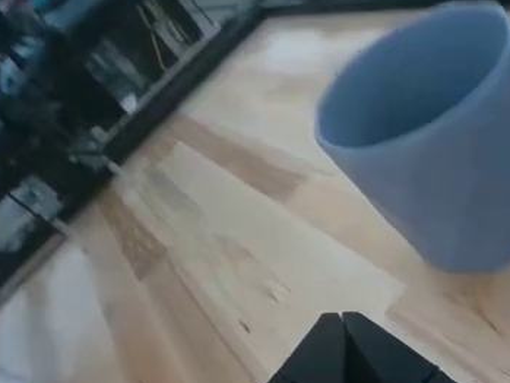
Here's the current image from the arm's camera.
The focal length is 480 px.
In the picture, is moving to the blue-grey mug from the centre a move towards or away from the left edge? Format: JSON Answer: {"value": "away from"}
For someone facing the lens head-on, which arm, left or right, could reach the blue-grey mug without crossing their body? Format: JSON Answer: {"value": "left"}
